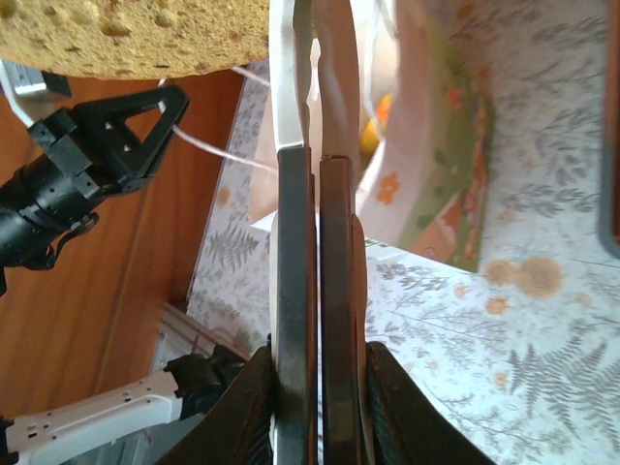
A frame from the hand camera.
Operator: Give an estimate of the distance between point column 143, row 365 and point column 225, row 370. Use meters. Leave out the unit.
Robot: 0.355
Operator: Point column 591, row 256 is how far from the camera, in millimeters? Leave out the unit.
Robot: 386
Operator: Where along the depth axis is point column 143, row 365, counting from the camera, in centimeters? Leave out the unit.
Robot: 87.5
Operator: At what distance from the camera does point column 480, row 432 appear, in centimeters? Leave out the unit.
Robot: 42.5
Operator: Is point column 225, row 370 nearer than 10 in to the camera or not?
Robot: No
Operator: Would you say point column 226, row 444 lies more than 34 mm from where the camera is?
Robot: Yes
